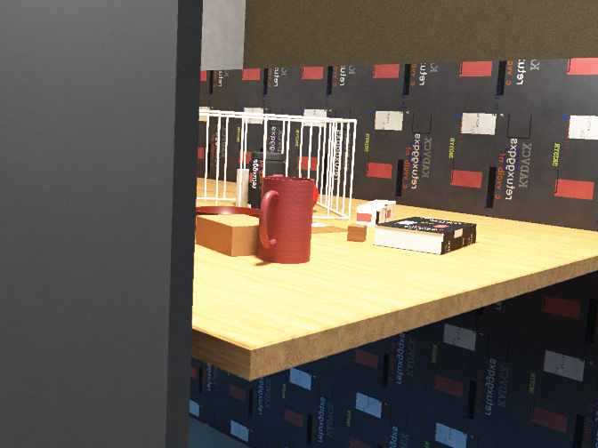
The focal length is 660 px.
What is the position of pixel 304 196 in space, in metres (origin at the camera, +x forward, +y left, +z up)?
(0.879, -0.008, 0.036)

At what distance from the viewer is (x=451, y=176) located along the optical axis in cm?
165.4

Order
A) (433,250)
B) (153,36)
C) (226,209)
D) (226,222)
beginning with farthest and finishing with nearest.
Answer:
(226,209) → (433,250) → (226,222) → (153,36)

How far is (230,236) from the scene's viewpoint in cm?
91.0

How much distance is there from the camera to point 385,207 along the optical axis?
1340 mm

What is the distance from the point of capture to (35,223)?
587 mm

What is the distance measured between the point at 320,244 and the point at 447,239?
198 mm

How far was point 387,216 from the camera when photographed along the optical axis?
1368mm

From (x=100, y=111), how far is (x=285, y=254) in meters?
0.419

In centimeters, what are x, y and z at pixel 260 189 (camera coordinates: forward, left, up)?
(137.5, 8.0, 7.1)

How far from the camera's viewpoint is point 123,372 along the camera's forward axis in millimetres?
503

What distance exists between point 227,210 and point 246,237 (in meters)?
0.282

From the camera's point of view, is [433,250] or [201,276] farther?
[433,250]

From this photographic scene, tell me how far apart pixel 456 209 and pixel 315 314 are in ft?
3.551

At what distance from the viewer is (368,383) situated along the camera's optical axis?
1.878m

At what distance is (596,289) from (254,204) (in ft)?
2.502

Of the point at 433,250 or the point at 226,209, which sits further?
the point at 226,209

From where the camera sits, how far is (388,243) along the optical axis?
1.064 metres

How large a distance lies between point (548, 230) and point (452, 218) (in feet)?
0.726

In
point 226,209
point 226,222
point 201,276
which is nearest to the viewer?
point 201,276

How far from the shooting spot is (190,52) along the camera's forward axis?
442 mm

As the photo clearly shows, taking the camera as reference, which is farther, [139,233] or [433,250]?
[433,250]

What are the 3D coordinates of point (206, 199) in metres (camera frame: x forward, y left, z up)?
(1.608, 0.224, 0.059)
